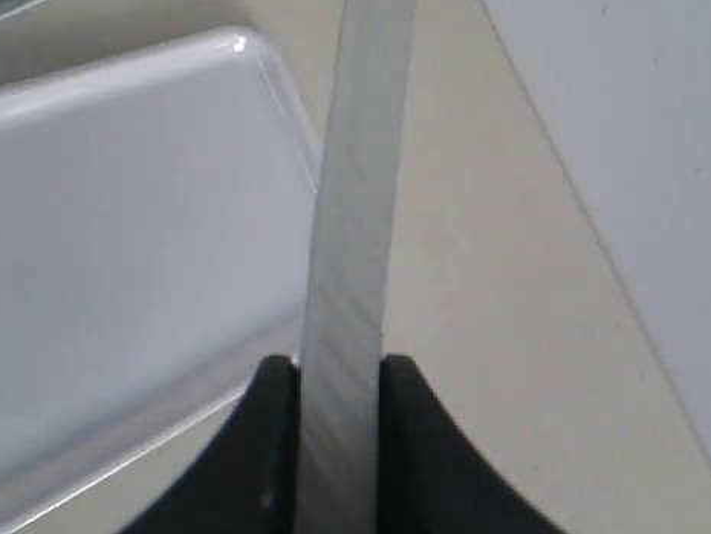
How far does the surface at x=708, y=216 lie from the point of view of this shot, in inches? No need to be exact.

21

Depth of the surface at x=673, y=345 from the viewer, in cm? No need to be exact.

61

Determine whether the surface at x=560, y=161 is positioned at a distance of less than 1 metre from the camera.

Yes.

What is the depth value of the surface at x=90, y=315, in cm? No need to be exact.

39

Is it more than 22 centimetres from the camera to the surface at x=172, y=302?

Yes.

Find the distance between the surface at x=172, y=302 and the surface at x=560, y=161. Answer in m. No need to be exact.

0.34

